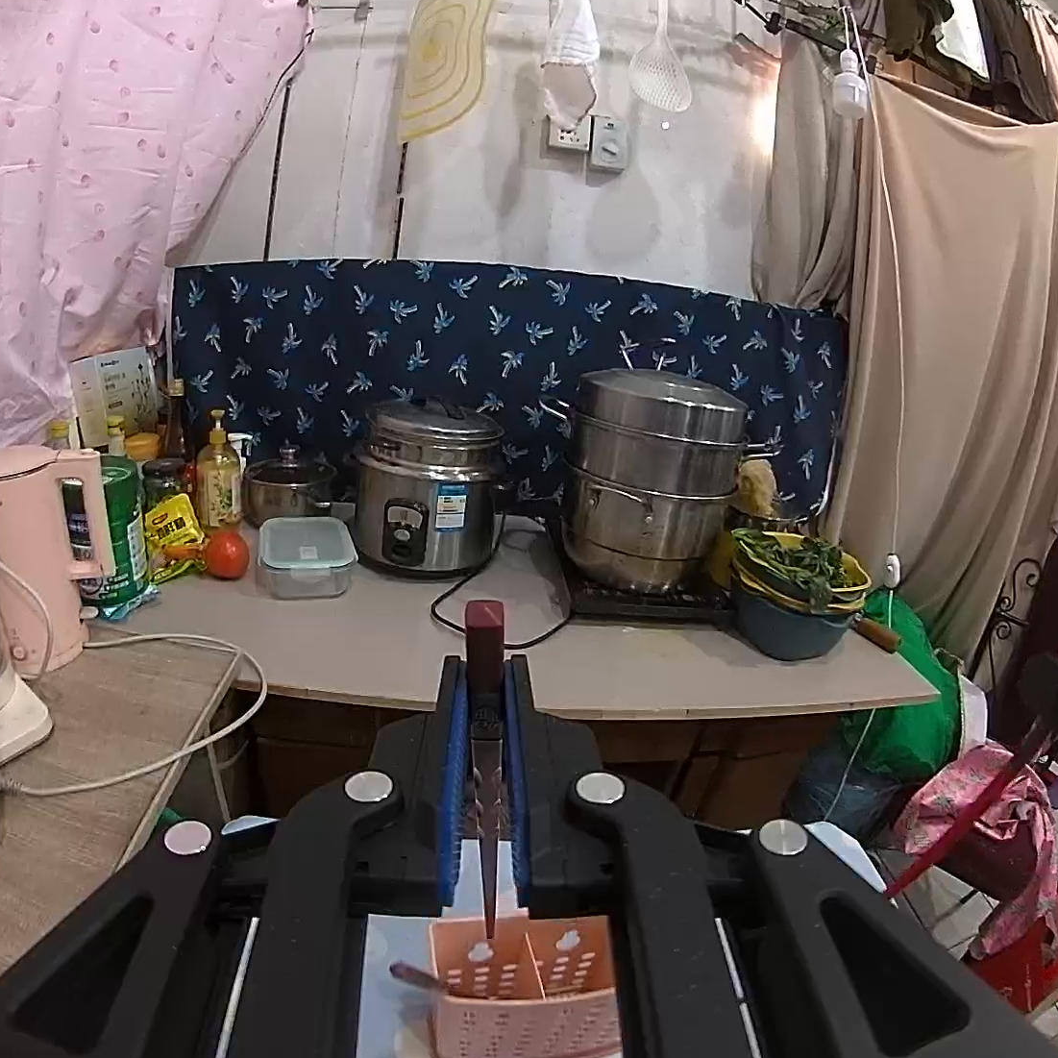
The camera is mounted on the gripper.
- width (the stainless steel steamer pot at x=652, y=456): 0.266 meters
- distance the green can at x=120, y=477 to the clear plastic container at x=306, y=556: 0.302 meters
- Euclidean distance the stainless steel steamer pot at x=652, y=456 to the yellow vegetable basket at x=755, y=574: 0.245 meters
